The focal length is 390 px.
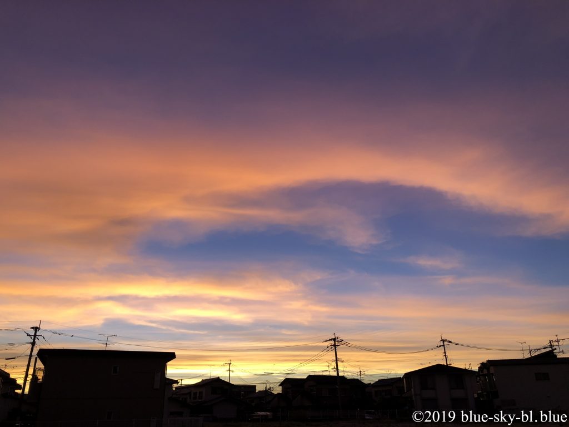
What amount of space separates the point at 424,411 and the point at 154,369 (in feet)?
122

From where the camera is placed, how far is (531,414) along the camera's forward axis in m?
43.9

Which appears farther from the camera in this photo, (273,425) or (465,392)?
(465,392)

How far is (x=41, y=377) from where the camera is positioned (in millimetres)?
36250

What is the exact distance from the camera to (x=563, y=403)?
49.5m

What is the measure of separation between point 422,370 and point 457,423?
13.9 metres

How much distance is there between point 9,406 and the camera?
154 ft

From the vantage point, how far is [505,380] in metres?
52.0

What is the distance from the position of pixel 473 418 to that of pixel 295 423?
834 inches

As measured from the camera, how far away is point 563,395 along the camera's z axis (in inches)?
1972

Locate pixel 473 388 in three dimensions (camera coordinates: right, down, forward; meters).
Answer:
(26.65, 24.69, 55.25)

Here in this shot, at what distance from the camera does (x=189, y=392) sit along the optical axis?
7644cm

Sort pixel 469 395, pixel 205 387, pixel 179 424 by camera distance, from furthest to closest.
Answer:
pixel 205 387
pixel 469 395
pixel 179 424

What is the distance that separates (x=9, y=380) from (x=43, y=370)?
14686mm

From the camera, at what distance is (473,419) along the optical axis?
46250 millimetres

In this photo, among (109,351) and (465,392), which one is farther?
(465,392)

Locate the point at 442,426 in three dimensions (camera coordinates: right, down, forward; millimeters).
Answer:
(15764, 21269, 39250)

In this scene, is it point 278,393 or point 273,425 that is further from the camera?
point 278,393

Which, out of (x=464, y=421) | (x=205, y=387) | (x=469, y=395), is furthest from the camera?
(x=205, y=387)

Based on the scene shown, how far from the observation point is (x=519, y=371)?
5212cm

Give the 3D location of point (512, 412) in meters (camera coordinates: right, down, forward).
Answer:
(28.37, 24.77, 48.78)

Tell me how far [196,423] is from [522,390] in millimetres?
42257

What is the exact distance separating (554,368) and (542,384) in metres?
2.68
